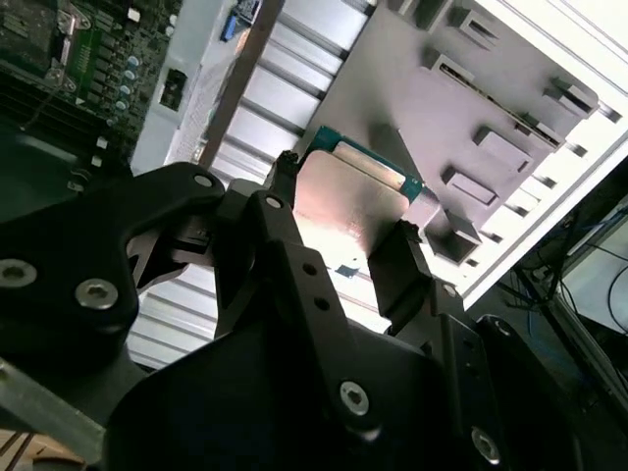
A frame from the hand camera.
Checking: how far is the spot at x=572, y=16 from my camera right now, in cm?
31.7

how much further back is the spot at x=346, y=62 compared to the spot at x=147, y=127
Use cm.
13.5

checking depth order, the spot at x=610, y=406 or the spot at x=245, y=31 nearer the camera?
spot at x=245, y=31

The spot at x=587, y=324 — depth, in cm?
159.7

